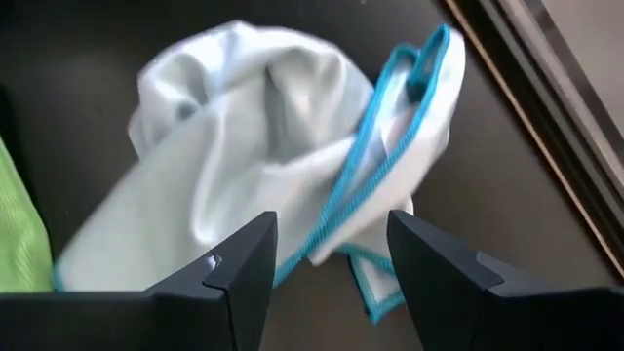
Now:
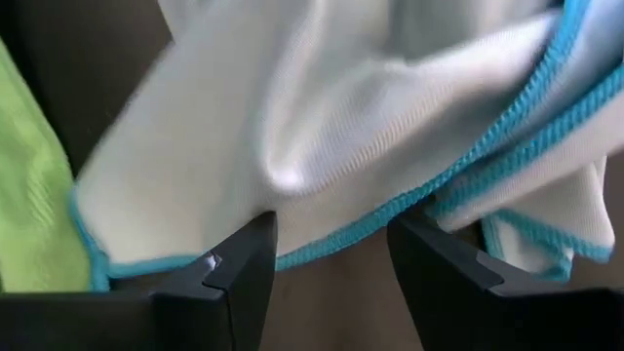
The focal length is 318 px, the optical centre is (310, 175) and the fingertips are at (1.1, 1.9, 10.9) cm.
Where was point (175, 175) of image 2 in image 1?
[136, 243]
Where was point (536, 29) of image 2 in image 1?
[347, 143]
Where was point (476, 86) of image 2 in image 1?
[317, 175]
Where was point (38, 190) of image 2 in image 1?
[23, 259]
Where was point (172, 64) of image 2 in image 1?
[136, 175]
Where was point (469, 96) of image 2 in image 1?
[314, 180]
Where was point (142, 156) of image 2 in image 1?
[111, 232]
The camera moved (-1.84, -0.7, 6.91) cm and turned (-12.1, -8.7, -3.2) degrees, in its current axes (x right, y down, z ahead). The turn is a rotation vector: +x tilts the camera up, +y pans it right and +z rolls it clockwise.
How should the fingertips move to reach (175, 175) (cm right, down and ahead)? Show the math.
Same point in image 1: (136, 243)
Lens distortion: small, but the point shifts too little to triangulate reliably
Estimated depth ≈ 13.1 cm
Right of the camera = (x - centre x) · depth / focal length = (175 - 310) · 13.1 / 318 = -5.6 cm
Down from the camera = (y - centre y) · depth / focal length = (175 - 175) · 13.1 / 318 = 0.0 cm
Offset = (right, down, depth) - fingertips = (-5.6, 0.0, 13.1) - (1.1, 1.9, 10.9) = (-6.7, -1.9, 2.2) cm
Between the fingers? no
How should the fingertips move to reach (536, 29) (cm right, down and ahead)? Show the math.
Same point in image 1: (347, 143)
Lens distortion: small
Corrected for the turn = (347, 143) rotated by (12.1, 8.7, 3.2) degrees = (404, 74)
Shift in x = 404 - 536 = -132 px
Pixels from centre = 404 - 310 = 94 px
Depth = (focal length · move right - pixels from centre · move ahead) / shift = (318 · (-1.84) - 94 · 6.91) / (-132) = (-585.12 - 649.54) / (-132) = -1234.66 / (-132) = 9.4 cm
Right of the camera ≈ 6.8 cm
Down from the camera ≈ -4.4 cm
Offset = (right, down, depth) - fingertips = (6.8, -4.4, 9.4) - (1.1, 1.9, 10.9) = (5.7, -6.3, -1.5) cm
Between the fingers? no
